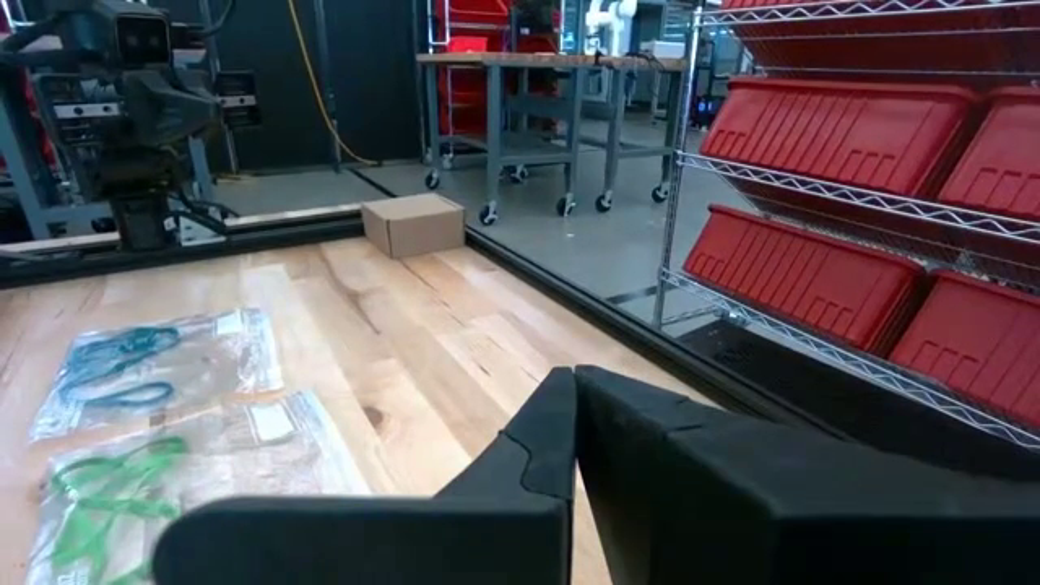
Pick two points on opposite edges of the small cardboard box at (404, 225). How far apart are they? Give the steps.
True size ≈ 13.0 cm
Edge pixels: (366, 232), (462, 217)
Apparent size = √((462 − 366)² + (232 − 217)²) = 97 px
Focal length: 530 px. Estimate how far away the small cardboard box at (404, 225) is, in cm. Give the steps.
Distance = focal length × true size / apparent size = 530 × 13.0 / 97 = 71.0 cm
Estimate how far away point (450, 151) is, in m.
4.325
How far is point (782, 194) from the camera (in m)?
1.259
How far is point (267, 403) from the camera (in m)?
0.380
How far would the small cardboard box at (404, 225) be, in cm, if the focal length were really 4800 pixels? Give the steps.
Distance = focal length × true size / apparent size = 4800 × 13.0 / 97 = 643.3 cm
